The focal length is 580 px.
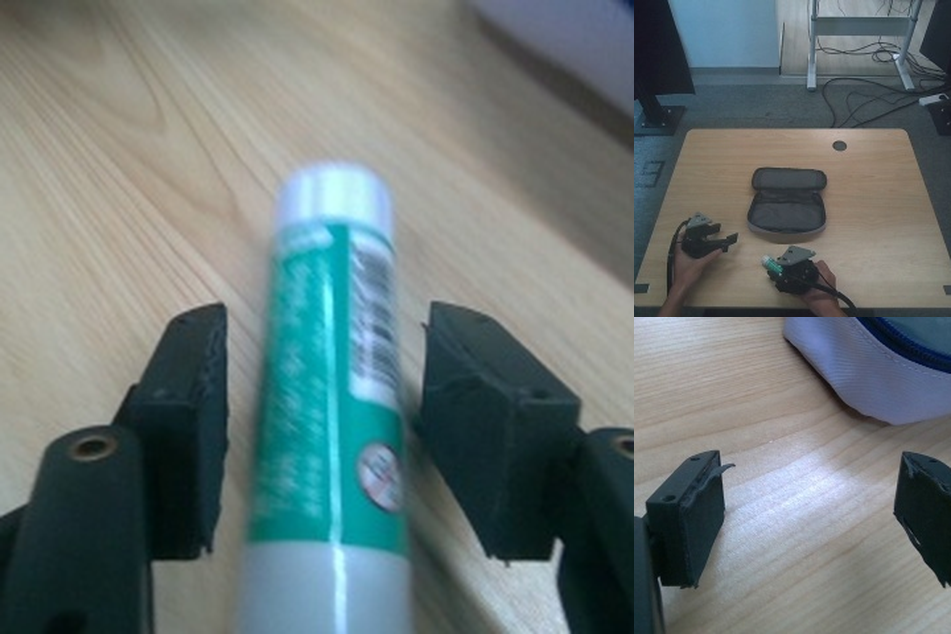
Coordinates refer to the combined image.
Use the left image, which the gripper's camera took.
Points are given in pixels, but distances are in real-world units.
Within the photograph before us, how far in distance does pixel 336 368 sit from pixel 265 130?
82 mm

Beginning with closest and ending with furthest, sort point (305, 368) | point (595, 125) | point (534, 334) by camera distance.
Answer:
1. point (305, 368)
2. point (534, 334)
3. point (595, 125)

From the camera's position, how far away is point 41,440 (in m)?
0.11

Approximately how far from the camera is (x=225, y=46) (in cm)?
17.3

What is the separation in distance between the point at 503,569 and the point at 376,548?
26 millimetres

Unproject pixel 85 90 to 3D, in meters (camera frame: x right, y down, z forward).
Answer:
(-0.068, -0.066, 0.163)

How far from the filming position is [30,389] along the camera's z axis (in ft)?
0.38

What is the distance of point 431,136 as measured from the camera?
0.500ft

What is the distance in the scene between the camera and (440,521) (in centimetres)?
10.3

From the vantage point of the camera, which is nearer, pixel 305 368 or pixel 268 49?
pixel 305 368

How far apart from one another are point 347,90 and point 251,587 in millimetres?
130

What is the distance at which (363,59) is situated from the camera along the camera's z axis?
169mm

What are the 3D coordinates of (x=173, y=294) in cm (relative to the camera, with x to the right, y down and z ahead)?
(-3.2, -0.5, 12.7)

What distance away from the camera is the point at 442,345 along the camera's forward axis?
86mm

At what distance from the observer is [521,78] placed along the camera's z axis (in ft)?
0.54

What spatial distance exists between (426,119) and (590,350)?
2.90 inches

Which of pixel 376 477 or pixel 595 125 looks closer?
pixel 376 477
